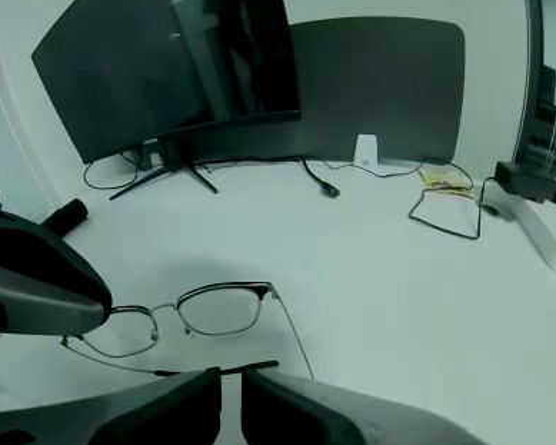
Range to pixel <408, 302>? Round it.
0.16m
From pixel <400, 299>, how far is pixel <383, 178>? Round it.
0.26m
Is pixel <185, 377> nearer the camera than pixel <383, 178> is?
yes
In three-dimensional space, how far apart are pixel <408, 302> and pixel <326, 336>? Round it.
0.08m
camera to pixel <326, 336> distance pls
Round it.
0.14m
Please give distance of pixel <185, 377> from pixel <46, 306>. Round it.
0.08m
